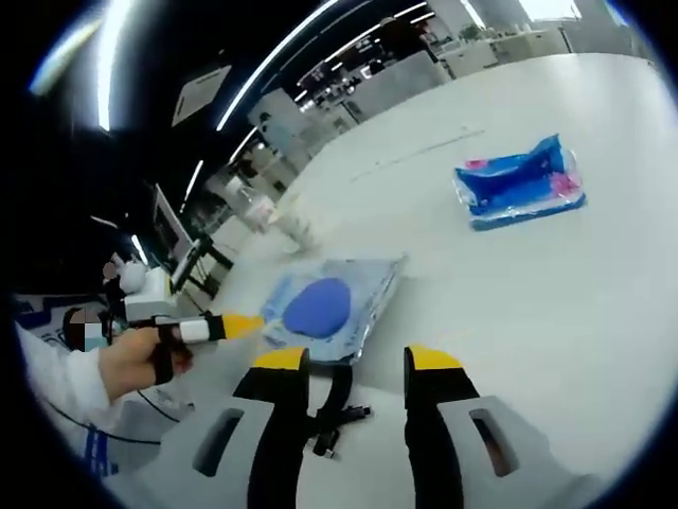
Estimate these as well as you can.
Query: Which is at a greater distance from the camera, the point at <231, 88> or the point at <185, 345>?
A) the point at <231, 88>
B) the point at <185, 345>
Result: A
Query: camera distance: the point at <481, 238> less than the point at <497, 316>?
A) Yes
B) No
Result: B
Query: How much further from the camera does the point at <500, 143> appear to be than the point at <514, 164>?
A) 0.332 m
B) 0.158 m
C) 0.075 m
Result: C
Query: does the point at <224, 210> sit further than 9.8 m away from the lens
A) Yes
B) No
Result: B
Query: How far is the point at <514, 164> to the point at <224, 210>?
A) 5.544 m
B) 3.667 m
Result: A
